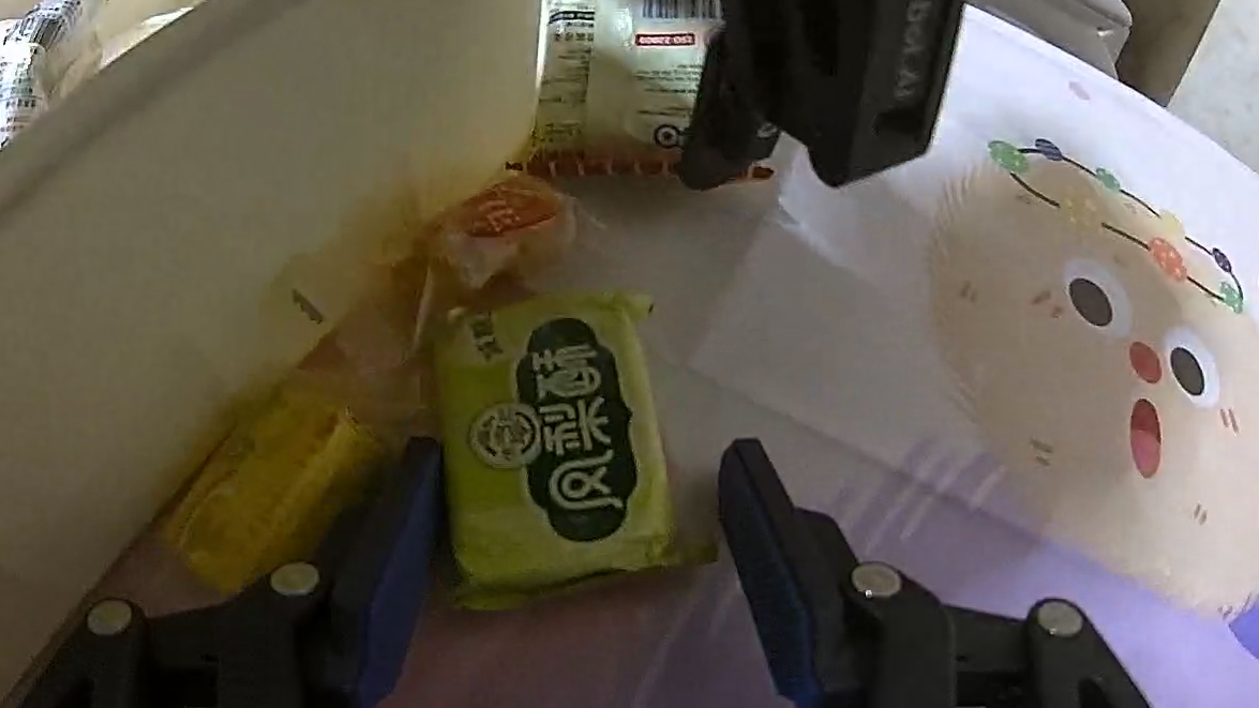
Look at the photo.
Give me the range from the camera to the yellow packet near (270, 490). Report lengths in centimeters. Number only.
10.7
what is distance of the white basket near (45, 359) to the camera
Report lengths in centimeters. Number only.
7.3
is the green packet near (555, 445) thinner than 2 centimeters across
no
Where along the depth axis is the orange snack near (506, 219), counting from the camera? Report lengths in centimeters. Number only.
14.3
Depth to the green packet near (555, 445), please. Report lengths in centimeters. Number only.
11.4
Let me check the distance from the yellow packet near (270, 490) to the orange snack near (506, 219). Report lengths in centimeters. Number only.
7.6
